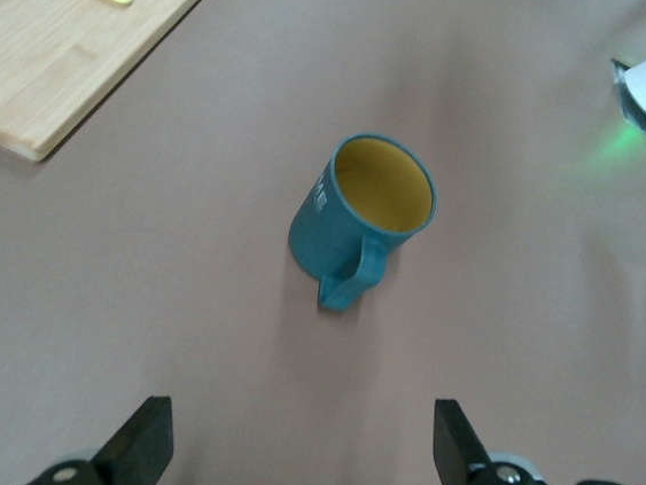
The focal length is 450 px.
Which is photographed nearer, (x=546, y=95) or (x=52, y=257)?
(x=52, y=257)

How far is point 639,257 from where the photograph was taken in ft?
1.848

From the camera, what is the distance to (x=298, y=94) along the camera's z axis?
0.447 m

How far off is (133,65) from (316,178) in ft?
0.596

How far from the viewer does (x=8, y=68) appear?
32.0 cm

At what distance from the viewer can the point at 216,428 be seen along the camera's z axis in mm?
277

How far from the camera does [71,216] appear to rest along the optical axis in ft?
0.990

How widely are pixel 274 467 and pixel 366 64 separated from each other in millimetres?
429

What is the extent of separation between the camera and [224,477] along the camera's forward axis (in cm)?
26.6

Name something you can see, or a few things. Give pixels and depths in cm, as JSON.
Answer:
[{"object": "cutting board", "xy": [65, 63], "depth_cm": 34.0}]

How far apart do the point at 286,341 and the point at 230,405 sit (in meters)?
0.059

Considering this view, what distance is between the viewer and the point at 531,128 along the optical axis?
60.2 cm

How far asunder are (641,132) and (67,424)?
0.903m

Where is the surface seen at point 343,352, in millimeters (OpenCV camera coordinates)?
(16, 83, 335)

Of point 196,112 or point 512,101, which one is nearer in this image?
point 196,112

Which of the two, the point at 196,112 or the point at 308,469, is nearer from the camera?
the point at 308,469

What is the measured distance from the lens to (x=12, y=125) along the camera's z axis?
11.94 inches

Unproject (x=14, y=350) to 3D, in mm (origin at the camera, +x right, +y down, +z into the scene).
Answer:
(-175, 61, 254)
